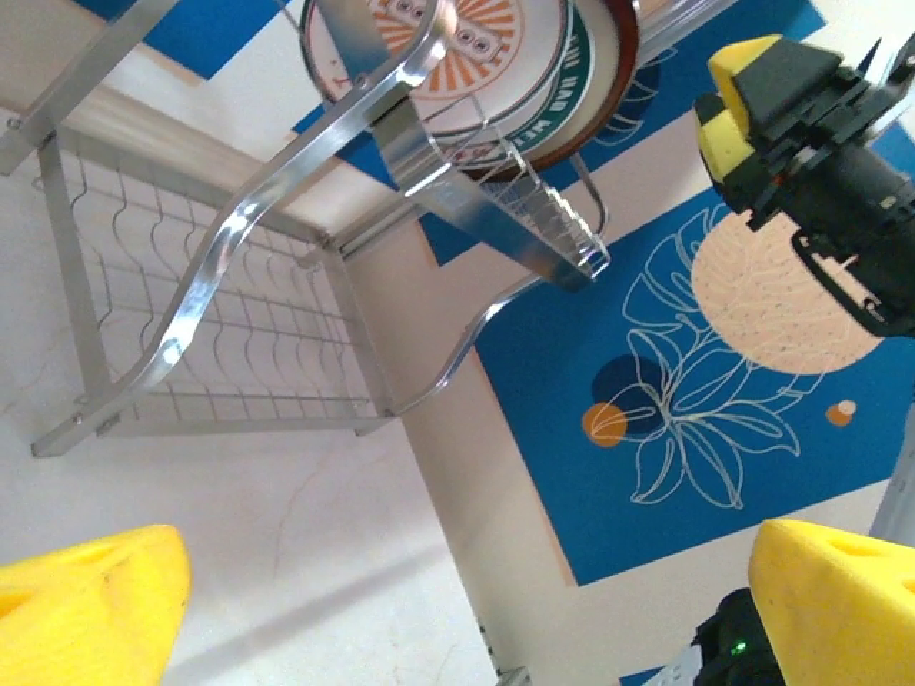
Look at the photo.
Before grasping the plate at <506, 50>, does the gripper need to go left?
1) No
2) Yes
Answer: 1)
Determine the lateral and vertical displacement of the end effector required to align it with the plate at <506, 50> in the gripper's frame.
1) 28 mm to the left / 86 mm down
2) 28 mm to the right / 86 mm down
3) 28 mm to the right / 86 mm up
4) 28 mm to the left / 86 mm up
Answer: 3)
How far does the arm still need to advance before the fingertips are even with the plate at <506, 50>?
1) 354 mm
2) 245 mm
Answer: 1)
